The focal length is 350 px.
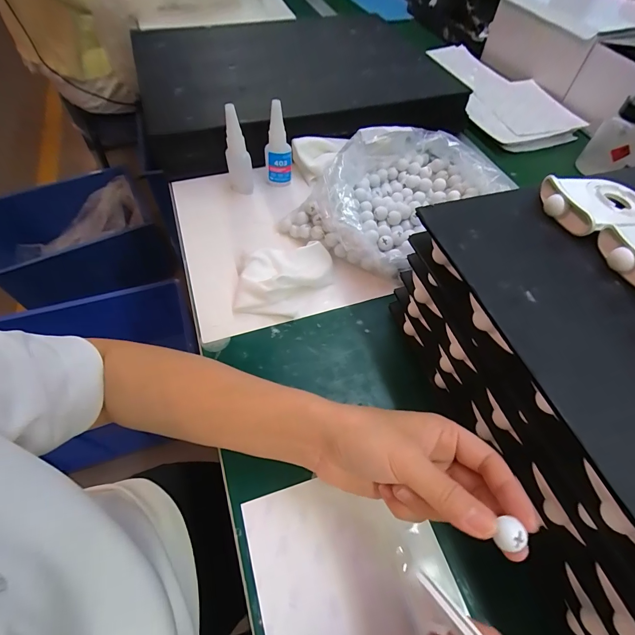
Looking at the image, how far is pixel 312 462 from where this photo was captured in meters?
0.24

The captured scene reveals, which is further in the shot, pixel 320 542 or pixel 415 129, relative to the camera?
pixel 415 129

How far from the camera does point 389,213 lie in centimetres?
41.5

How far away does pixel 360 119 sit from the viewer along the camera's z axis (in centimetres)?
51.1

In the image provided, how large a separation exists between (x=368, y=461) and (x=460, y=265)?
14.2cm

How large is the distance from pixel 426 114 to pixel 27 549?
682mm

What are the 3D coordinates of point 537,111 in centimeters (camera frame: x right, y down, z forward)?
(40.1, -37.6, 63.9)

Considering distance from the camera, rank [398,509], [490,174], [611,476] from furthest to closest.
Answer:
[490,174], [398,509], [611,476]

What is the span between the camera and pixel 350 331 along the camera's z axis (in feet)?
1.20

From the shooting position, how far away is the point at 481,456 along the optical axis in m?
0.22

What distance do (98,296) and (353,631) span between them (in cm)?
106.0

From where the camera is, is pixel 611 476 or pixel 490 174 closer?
pixel 611 476

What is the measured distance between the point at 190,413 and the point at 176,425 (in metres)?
0.02

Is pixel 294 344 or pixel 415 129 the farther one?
pixel 415 129

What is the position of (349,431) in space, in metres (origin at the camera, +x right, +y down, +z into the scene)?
(0.020, 0.072, 0.219)

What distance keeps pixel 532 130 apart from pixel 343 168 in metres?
0.43

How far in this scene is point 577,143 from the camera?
609 mm

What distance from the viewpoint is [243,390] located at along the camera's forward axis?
0.26 meters

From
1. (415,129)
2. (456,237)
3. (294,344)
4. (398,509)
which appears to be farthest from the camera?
(415,129)

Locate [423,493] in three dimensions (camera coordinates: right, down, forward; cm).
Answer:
(6.1, 10.1, 20.0)

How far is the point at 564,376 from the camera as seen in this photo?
0.20 metres

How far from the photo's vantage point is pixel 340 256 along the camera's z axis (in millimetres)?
410

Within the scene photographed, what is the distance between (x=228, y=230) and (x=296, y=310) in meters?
0.25
